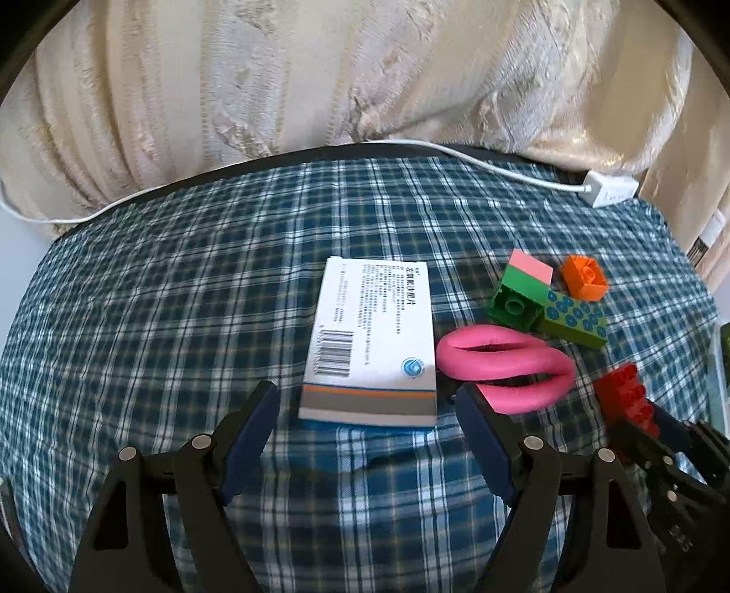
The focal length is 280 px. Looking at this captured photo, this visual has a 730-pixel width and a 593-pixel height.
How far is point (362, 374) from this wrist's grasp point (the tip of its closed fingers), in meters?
0.004

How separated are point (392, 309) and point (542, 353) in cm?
8.8

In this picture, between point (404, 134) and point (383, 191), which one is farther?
point (404, 134)

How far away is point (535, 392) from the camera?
0.12m

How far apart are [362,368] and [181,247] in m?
0.21

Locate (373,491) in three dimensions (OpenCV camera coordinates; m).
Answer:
(0.004, 0.087, 0.113)

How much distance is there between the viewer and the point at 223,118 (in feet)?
0.83

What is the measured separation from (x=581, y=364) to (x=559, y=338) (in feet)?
0.08

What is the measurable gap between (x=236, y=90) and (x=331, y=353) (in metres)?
0.32

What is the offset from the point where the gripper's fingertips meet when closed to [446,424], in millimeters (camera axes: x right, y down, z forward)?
(42, 25, 3)

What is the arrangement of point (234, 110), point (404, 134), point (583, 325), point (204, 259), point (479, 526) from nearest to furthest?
point (479, 526)
point (583, 325)
point (204, 259)
point (234, 110)
point (404, 134)

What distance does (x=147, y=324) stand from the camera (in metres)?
0.17

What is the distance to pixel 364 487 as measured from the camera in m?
0.11

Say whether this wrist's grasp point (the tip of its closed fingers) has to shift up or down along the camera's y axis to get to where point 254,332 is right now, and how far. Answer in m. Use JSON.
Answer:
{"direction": "up", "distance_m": 0.020}

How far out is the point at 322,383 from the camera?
128 mm

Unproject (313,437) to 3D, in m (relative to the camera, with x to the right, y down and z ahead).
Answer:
(-0.026, 0.065, 0.130)

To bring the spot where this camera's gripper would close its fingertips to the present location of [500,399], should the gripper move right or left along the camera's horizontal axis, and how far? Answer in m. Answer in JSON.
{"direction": "right", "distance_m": 0.067}

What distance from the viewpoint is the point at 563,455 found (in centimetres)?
6.2

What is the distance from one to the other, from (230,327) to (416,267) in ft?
0.41

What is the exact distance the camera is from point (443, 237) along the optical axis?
21.7 centimetres

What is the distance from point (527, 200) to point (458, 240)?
129 millimetres

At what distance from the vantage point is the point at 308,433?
0.13m

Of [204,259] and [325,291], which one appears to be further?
[204,259]

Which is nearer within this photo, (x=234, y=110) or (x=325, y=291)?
(x=325, y=291)

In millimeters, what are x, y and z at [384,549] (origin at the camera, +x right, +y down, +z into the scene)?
(9, 114, 96)

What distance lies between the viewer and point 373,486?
0.12 metres

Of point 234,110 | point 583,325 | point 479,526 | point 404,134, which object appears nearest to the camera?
point 479,526
